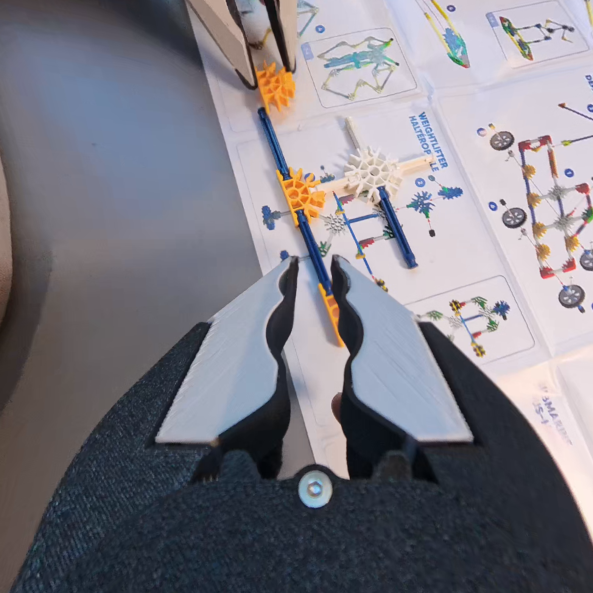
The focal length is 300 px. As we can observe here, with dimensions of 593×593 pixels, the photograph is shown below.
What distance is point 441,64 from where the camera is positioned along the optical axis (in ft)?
0.690

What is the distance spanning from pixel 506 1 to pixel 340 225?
233 mm

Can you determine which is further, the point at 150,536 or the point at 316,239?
the point at 316,239

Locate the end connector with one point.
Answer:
(331,313)

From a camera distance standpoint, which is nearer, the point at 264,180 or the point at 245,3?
the point at 264,180

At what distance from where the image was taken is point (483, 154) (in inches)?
7.69

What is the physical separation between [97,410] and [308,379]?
0.354 feet

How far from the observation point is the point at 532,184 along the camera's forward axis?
0.626 ft

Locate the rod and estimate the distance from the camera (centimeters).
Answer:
(311, 243), 17.8 centimeters

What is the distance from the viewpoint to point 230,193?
19.0 cm

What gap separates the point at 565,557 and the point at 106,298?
0.656ft

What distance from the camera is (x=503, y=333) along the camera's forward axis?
0.170 metres

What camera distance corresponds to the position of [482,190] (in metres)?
0.190

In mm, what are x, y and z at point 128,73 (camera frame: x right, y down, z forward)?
(-108, -146, 207)

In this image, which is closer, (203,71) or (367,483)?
(367,483)

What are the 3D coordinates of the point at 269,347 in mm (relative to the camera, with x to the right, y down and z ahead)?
(-7, 15, 88)

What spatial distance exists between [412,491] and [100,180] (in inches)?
8.68

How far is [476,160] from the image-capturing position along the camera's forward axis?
0.194 metres

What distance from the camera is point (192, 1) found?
163 millimetres
